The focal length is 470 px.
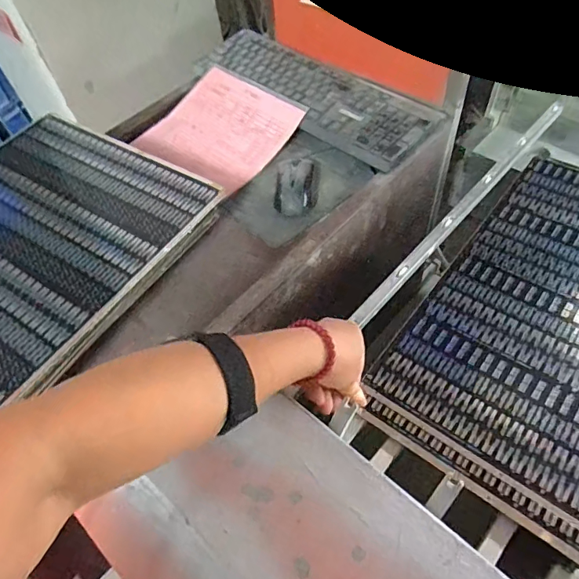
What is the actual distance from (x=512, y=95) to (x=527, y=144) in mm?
183

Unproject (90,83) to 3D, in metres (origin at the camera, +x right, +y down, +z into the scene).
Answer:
(-0.488, -0.505, 1.146)

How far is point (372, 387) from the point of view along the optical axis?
1.544 ft

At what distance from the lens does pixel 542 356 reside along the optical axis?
0.470m

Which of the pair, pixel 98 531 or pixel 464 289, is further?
pixel 464 289

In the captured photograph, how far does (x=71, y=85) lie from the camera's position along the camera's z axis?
1113 mm

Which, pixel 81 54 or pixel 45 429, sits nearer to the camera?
pixel 45 429

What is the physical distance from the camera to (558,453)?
41.2cm

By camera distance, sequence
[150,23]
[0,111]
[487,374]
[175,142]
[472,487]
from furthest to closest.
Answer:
[0,111], [150,23], [175,142], [487,374], [472,487]

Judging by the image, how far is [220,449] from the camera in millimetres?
389

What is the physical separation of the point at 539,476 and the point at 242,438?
0.256 metres

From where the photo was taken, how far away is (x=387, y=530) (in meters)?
0.347

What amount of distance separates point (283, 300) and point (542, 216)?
345 mm

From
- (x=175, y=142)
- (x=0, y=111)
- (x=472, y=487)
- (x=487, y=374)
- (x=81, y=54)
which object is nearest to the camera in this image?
(x=472, y=487)

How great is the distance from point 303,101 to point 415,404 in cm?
50.6

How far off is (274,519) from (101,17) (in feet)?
3.891

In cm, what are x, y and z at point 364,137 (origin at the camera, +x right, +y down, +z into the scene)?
(10.6, -21.6, 66.3)

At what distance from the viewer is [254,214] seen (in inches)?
25.39

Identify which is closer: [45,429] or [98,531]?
[45,429]

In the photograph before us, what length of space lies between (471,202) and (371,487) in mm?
409

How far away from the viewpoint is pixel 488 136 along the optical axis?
0.856 metres

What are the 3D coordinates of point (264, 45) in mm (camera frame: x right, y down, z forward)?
(-46, -435, 835)

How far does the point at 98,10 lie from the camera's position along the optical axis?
1.087 metres
